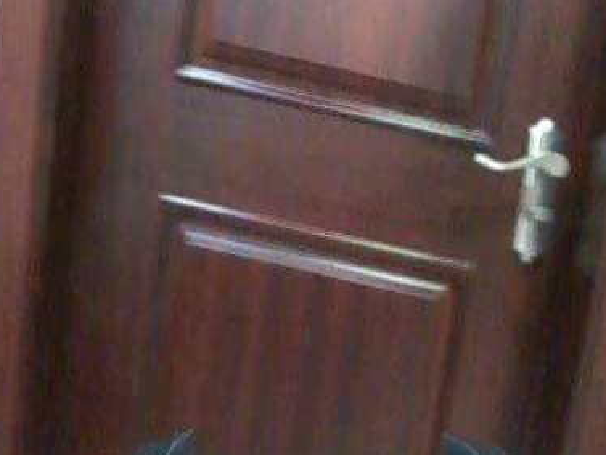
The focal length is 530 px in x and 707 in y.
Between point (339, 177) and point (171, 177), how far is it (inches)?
9.5
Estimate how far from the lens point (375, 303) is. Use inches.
29.7
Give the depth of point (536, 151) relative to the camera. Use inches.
28.8
